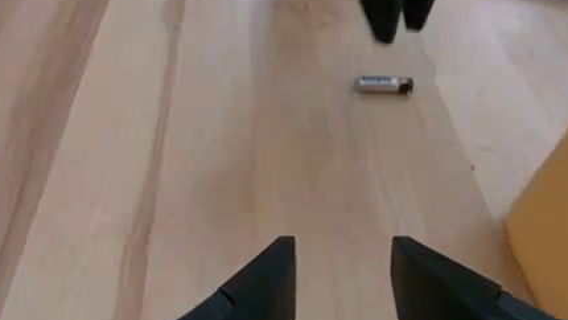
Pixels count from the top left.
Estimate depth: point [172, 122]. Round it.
That's 9 inches.
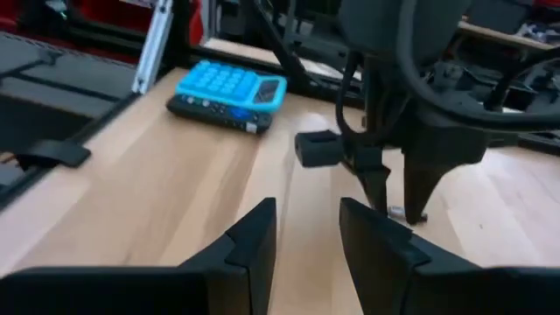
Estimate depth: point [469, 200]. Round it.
That's 14 inches.
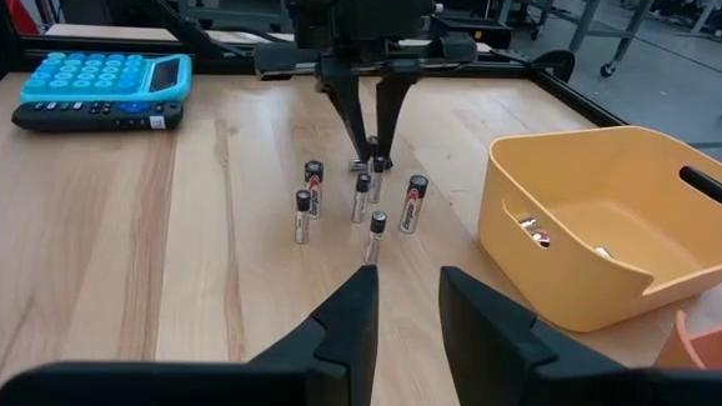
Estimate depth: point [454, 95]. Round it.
That's 23 inches.
